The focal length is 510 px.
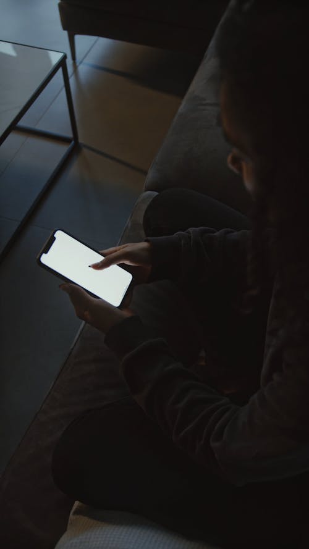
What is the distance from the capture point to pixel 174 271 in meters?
1.06

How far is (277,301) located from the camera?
68 cm

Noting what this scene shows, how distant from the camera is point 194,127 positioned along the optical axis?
1429 millimetres

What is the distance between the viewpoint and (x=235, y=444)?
2.23 ft

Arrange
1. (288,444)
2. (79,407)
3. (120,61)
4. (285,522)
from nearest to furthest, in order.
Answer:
(288,444)
(285,522)
(79,407)
(120,61)

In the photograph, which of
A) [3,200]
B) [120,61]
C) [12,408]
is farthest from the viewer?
[120,61]

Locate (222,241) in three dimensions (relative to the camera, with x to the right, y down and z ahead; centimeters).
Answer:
(14, -7, 103)

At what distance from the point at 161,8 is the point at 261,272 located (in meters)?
1.58

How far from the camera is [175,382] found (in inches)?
31.1

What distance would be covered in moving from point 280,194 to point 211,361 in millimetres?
510

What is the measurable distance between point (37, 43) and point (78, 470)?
207 cm

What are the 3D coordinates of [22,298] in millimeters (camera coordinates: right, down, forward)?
(-404, 74, 1547)

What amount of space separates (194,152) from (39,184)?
0.69m

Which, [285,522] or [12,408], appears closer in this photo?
[285,522]

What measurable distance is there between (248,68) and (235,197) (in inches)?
30.1

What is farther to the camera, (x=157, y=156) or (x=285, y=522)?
(x=157, y=156)

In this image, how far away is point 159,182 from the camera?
1364mm

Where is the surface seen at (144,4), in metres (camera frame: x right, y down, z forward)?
(-0.04, -1.03, 1.93)

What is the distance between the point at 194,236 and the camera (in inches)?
40.8

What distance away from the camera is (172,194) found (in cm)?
117

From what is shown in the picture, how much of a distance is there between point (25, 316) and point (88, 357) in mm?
505

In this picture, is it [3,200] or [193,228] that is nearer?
[193,228]

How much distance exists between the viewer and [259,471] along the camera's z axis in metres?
0.68
